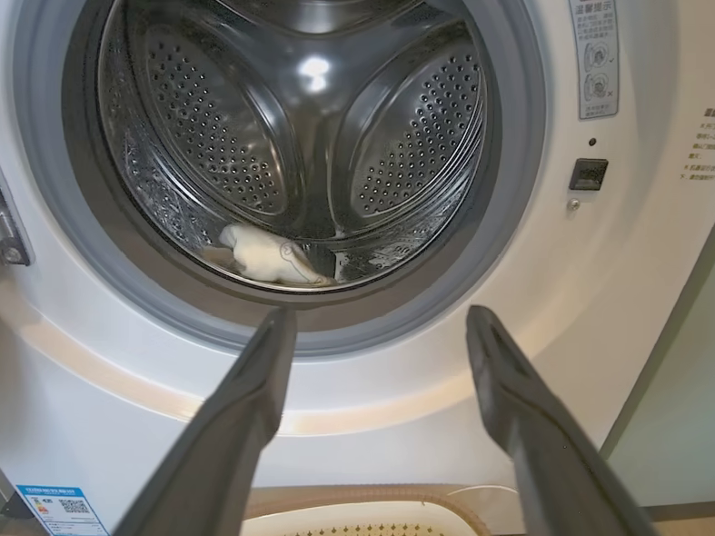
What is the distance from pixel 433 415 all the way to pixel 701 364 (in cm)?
23.4

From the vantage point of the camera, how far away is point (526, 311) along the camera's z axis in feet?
1.12

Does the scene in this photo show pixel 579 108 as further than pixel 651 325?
No

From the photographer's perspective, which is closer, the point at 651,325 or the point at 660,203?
the point at 660,203

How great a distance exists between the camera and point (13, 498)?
487 mm

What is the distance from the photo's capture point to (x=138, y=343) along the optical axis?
36.3cm

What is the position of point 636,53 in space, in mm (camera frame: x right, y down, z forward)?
(156, -120, 232)

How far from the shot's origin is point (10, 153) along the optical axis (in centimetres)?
27.1

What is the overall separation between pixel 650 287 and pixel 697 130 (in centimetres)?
11.8

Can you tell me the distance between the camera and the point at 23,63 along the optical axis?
0.24 meters

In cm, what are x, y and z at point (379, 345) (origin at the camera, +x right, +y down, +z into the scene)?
(1.8, 6.4, 36.8)

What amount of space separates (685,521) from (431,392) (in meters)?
0.47

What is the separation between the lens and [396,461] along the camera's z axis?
43.0 cm

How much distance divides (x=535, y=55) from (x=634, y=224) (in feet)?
0.43

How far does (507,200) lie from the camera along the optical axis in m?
0.29

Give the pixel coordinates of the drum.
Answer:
(320, 167)

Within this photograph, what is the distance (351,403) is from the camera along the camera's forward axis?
40.4 cm
